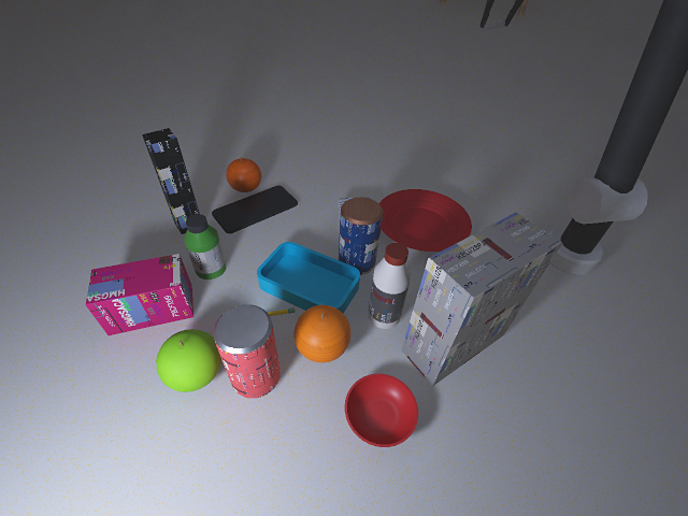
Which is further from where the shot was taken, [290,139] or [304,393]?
[290,139]

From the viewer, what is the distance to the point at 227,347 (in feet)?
1.358

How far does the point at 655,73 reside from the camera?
49.2 cm

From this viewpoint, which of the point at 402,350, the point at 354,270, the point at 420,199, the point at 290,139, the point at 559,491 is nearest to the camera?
the point at 559,491

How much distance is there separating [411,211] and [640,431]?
49.1 cm

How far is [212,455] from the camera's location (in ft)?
1.478

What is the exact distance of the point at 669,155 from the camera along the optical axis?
0.980 metres

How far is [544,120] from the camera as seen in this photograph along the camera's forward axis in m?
1.084

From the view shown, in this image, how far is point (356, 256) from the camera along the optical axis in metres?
0.616

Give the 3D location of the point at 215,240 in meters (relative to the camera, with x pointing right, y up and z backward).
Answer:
(-0.200, 0.028, -0.593)

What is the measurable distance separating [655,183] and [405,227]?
0.633 m

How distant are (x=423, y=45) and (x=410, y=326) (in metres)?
1.358

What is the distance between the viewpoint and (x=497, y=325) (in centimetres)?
51.2

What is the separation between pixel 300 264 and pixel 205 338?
0.724 feet

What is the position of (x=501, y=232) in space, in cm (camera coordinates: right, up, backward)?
(18.5, 3.0, -44.7)

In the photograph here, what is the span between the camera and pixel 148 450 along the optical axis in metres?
0.451

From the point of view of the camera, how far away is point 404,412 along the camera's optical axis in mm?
486

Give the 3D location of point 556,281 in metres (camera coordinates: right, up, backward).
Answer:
(0.369, -0.040, -0.664)

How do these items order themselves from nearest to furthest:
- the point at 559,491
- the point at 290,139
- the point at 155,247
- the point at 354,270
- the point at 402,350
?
1. the point at 559,491
2. the point at 402,350
3. the point at 354,270
4. the point at 155,247
5. the point at 290,139

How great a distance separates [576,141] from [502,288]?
32.16 inches

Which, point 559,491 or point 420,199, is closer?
point 559,491

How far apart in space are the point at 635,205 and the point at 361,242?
0.421m

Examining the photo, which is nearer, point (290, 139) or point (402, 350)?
point (402, 350)
